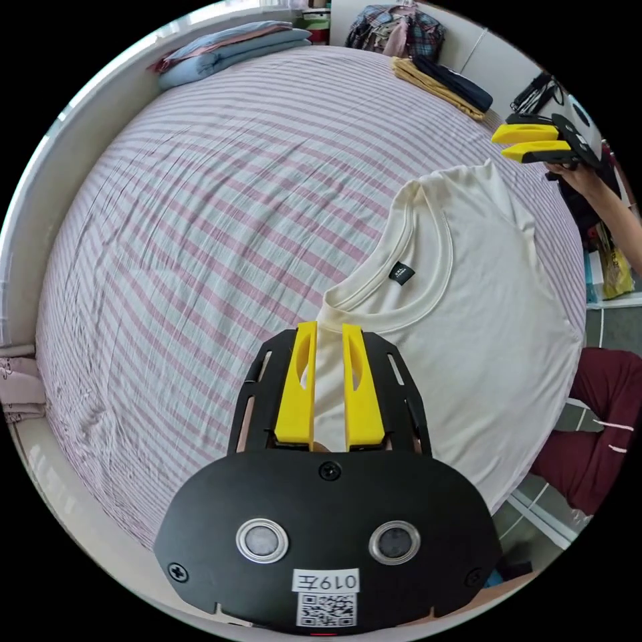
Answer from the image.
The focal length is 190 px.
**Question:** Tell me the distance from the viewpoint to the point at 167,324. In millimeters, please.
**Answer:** Around 230 mm.

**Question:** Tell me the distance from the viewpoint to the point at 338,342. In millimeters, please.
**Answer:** Around 229 mm.

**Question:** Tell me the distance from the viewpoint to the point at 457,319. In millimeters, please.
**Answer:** Around 233 mm.

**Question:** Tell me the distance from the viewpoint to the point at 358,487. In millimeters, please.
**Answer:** Around 42 mm.

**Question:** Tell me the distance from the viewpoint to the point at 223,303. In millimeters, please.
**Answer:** Around 236 mm.

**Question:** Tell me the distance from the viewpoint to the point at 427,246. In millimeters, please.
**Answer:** Around 229 mm.

